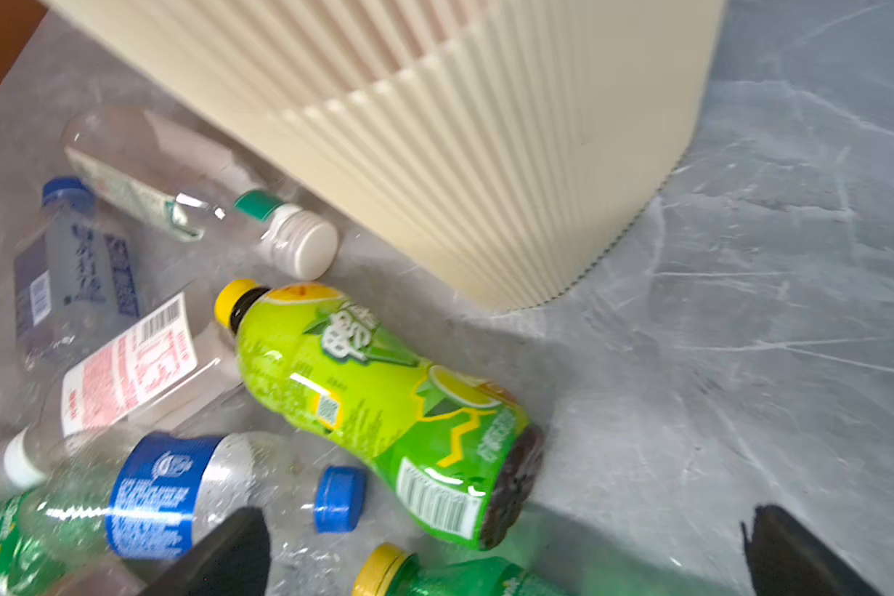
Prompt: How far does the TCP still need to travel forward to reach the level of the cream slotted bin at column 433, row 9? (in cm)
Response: 4.8 cm more.

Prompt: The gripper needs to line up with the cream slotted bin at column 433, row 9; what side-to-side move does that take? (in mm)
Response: 13 mm left.

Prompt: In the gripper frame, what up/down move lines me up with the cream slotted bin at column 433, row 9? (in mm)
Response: Go 84 mm up.

